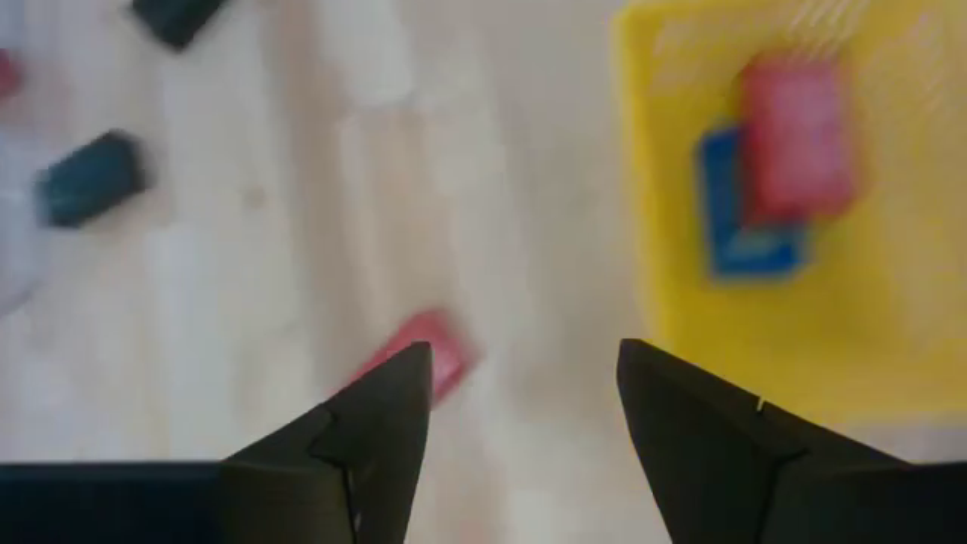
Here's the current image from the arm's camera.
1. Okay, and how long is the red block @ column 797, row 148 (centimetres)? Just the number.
6.2
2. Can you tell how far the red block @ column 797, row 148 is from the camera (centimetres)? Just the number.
17.8
